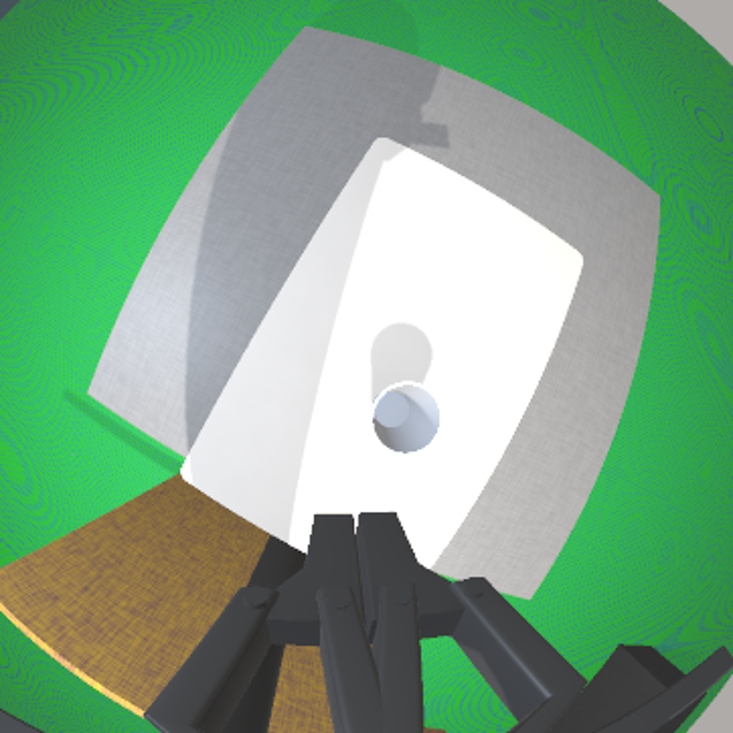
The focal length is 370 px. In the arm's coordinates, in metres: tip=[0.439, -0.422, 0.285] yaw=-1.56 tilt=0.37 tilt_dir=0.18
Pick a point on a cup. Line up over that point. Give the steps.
Cup: at (405, 418)
Spot straight below the gripper: (343, 408)
Offset right in the picture ≈ 0.078 m
Offset up in the picture ≈ -0.012 m
Picture right, in the arm's axes = (cos(yaw), sin(yaw)) = (cos(-1.56), sin(-1.56)) = (0.011, -1.000)
Picture up, in the arm's axes = (-sin(yaw), cos(yaw)) = (1.000, 0.011)
Move = offset right × picture right + offset up × picture up = 0.078 × (0.011, -1.000) + (-0.012) × (1.000, 0.011) = (-0.011, -0.078) m
Goal = tip + move = (0.439, -0.422) + (-0.011, -0.078) = (0.428, -0.500) m
Distance to move = √((-0.011)² + (-0.078)²) = 0.079 m
Lined up before moving (within 0.02 m)? 0.079 ≥ 0.02, so no
